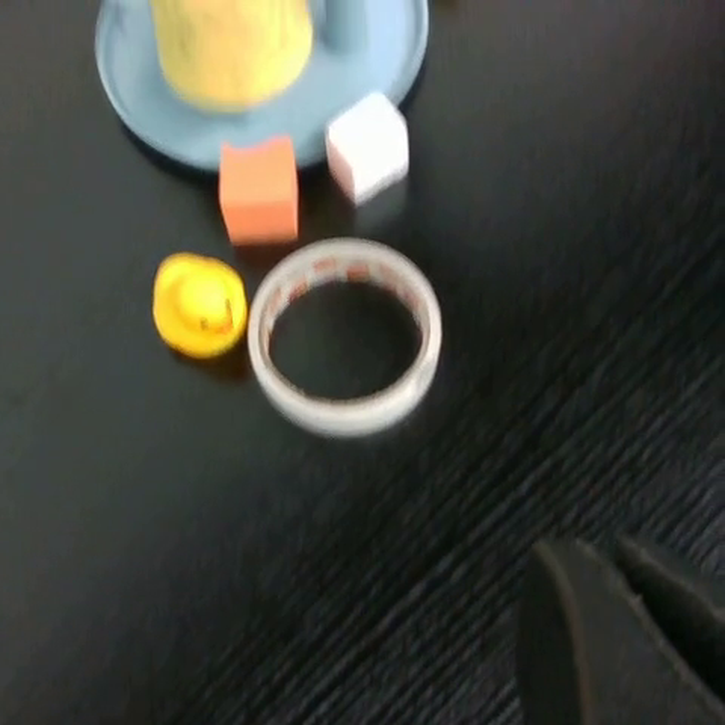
would the white cube be more than 3 inches across

No.

How wide is the tape roll at pixel <330, 260>, so I know how far to open the claw? [inches] Roughly is fine. Leave out the unit.

4

Please check if the orange block's width goes beyond 1.2 inches.

Yes.

